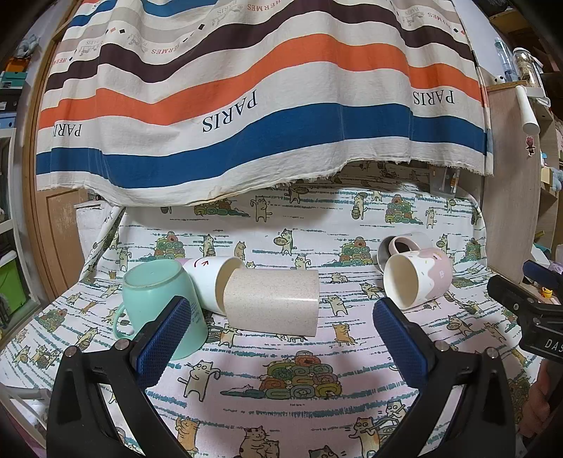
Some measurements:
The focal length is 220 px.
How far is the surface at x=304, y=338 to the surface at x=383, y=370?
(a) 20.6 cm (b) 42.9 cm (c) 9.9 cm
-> c
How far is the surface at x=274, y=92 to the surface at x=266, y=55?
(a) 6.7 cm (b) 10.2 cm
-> b
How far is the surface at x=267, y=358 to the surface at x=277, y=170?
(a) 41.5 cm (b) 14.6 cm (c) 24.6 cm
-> c
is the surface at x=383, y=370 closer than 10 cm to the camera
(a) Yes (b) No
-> b
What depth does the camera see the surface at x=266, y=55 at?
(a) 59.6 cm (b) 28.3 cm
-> b
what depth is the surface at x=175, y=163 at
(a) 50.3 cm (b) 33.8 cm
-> b
